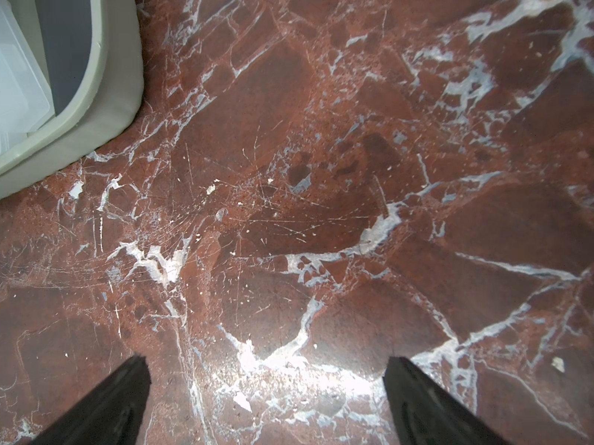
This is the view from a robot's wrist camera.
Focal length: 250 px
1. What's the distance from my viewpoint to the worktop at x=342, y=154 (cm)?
18.5
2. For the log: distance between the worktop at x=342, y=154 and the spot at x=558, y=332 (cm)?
15.6
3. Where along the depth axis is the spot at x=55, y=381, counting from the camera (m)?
0.228
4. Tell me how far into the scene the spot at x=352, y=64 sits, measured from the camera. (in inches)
7.3
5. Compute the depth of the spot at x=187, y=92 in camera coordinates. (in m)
0.211
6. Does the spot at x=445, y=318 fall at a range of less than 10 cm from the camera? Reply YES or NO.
NO
